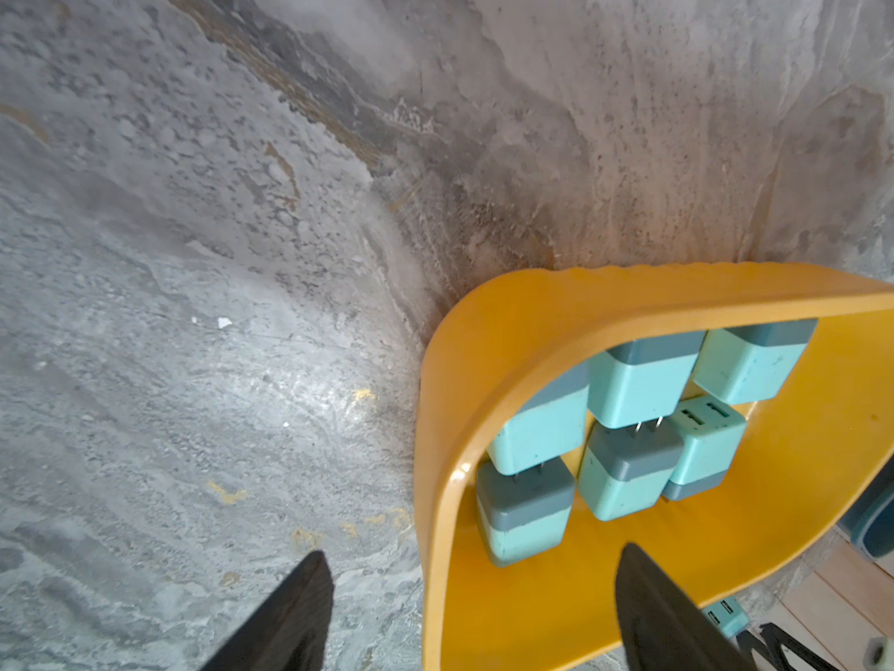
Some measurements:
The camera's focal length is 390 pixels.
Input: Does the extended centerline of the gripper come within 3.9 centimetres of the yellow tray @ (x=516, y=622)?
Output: No
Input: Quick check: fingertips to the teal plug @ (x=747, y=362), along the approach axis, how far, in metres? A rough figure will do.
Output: The teal plug @ (x=747, y=362) is 0.09 metres ahead.
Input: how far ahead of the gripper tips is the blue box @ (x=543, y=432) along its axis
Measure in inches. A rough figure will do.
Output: 2 inches in the pointing direction.
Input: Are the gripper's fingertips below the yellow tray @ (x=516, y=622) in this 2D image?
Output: No.
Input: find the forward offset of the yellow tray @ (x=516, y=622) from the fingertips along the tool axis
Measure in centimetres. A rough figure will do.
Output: Something like 4 centimetres.
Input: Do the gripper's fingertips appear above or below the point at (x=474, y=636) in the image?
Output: The gripper's fingertips appear above the point at (x=474, y=636) in the image.
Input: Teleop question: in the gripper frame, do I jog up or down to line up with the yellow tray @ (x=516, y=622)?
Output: It's down in the gripper's frame.
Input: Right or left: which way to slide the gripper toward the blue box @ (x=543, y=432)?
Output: For the blue box @ (x=543, y=432), it's right.
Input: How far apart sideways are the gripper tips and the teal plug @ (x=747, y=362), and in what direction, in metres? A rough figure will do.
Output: Something like 0.12 metres right.
